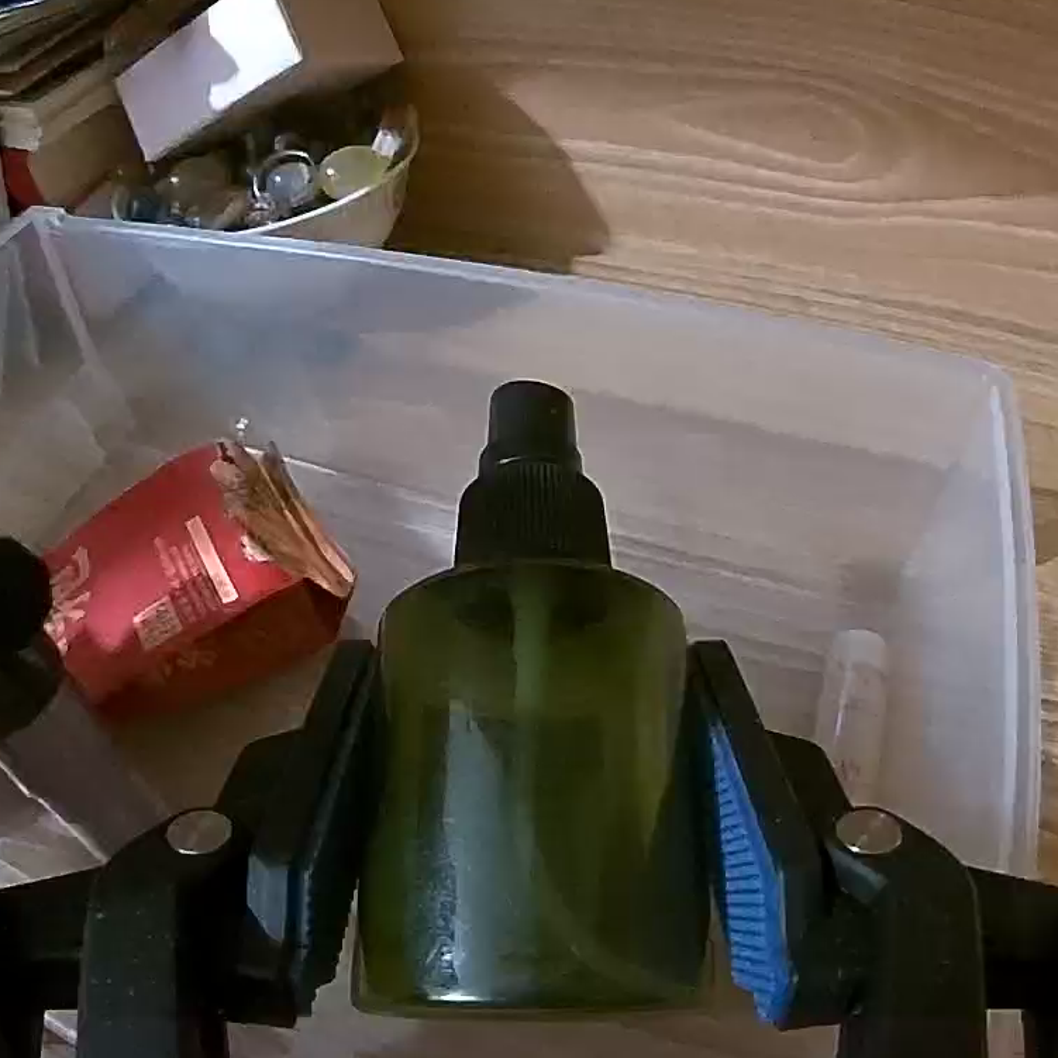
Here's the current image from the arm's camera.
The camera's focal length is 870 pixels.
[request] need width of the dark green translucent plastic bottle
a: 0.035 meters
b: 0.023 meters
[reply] a: 0.035 meters
